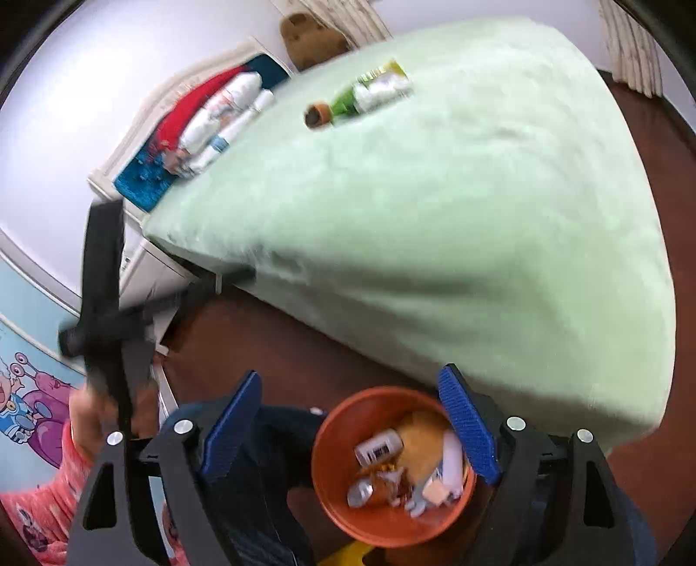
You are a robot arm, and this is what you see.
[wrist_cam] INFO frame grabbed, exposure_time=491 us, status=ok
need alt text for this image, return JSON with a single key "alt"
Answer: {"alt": "Fisheye view of a bedroom with a light green bed and a round container of small objects below it, seen past a gripper"}
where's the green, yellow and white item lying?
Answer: on top of the bed
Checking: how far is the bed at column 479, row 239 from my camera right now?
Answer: 138 mm
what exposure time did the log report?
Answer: The log reported an exposure time of 491 us.
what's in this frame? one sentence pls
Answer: A wide-angle view of a bedroom with a pale green bed, an orange bowl of small items on the floor, and a black gripper with blue pads in the foreground.
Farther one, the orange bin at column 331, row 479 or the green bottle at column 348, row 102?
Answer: The orange bin
